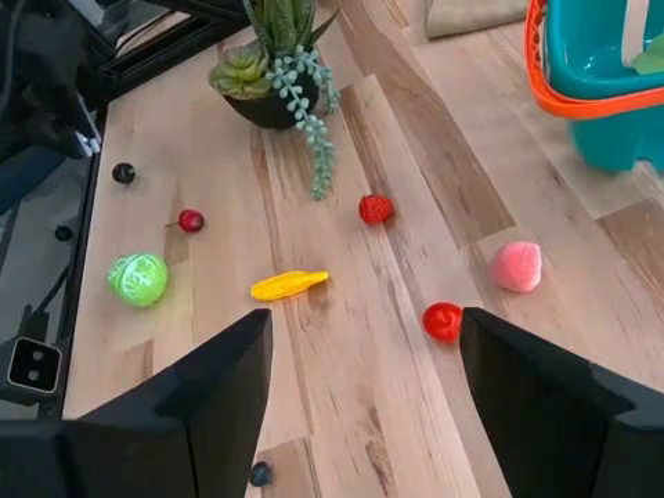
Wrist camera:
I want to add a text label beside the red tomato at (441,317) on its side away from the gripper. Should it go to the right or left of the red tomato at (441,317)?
Right
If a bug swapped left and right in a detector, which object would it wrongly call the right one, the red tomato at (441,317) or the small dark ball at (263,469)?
The small dark ball
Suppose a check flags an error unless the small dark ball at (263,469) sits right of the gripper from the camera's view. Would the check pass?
No
